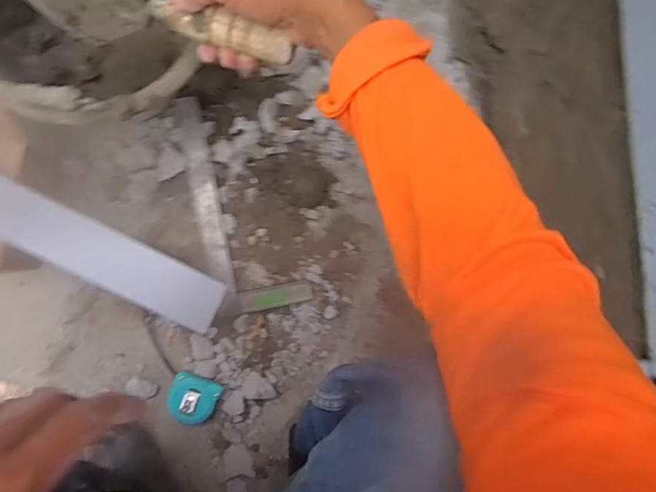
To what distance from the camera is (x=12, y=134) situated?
0.496 meters

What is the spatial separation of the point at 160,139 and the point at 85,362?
32.9 centimetres

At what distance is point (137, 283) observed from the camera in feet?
1.793

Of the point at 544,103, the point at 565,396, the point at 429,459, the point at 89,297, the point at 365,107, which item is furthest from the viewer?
the point at 544,103

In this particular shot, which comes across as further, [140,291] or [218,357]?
[218,357]

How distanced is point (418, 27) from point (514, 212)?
547 mm

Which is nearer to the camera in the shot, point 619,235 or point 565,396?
point 565,396

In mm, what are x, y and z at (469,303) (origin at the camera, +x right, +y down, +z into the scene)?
(80, 34, 287)

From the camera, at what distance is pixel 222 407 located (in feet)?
2.123

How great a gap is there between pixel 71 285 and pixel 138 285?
15.3 cm

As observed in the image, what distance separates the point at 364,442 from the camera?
0.313 metres

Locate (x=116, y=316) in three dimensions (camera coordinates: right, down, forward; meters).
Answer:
(-0.297, 0.100, 0.641)

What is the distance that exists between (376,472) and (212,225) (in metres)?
0.439

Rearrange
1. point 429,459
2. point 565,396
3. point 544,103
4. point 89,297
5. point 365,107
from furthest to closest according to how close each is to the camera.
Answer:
point 544,103
point 89,297
point 365,107
point 429,459
point 565,396

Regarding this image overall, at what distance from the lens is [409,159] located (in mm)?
338

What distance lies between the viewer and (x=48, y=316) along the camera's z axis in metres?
0.622

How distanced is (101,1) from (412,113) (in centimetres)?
32.6

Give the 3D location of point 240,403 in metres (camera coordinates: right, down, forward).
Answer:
(-0.124, 0.220, 0.649)

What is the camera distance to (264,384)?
0.655 m

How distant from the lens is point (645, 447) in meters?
0.206

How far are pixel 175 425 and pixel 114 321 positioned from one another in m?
0.169

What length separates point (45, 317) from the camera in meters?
0.622

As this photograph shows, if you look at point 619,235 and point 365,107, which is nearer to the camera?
point 365,107
